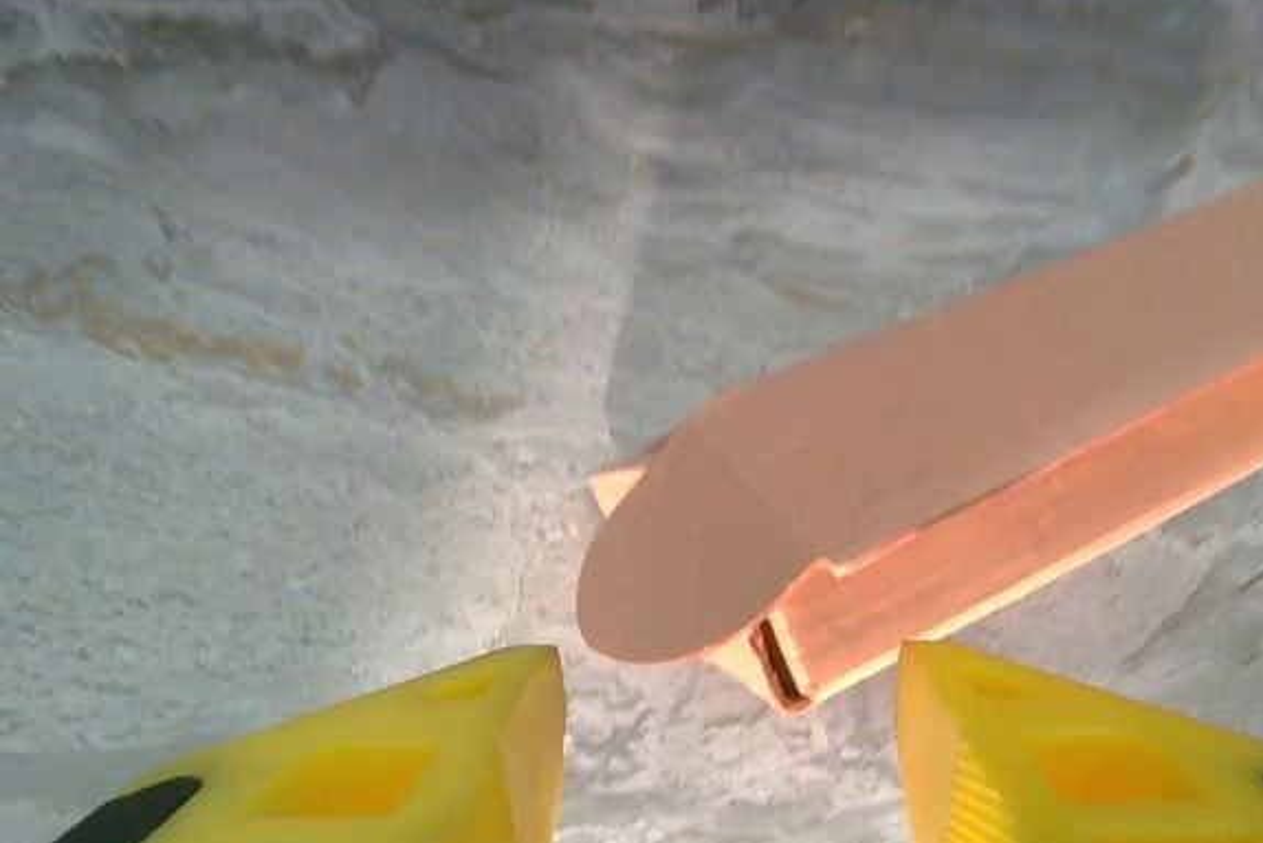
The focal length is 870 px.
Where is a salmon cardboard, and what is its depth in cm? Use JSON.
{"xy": [872, 496], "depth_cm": 10.5}
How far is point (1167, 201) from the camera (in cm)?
27.9
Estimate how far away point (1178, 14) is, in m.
0.291
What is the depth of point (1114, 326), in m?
0.127
